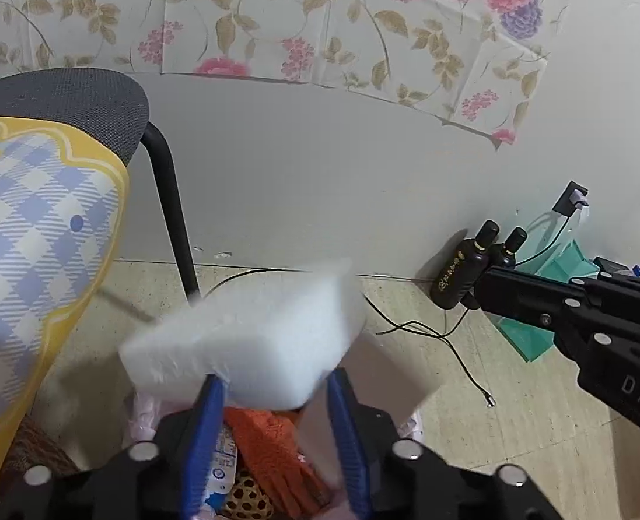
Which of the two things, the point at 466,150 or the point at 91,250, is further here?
the point at 466,150

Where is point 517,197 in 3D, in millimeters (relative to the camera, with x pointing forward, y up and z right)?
(681, 142, 424)

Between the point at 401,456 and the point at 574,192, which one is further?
the point at 574,192

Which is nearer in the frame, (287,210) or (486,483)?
(486,483)

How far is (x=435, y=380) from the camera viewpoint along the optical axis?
67.9cm

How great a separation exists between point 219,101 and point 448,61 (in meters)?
0.351

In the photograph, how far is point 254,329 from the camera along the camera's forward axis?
0.105 meters

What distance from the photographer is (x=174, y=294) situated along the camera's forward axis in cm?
66.7

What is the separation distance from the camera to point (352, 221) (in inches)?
27.12

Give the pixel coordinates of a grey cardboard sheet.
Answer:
(398, 379)

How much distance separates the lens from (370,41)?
43.9 centimetres

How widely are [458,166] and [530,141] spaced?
166 millimetres

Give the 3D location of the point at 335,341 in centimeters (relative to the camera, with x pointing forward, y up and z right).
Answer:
(12.7, -2.9, 0.6)

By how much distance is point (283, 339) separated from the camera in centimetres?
10.4

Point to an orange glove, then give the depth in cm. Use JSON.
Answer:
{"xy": [276, 458], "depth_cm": 36.6}

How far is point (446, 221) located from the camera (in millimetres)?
713

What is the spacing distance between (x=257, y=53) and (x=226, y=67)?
0.156 ft

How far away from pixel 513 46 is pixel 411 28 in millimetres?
182

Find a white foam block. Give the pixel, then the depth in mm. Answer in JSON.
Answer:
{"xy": [244, 341], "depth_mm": 104}

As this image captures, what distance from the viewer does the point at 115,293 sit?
62.6cm
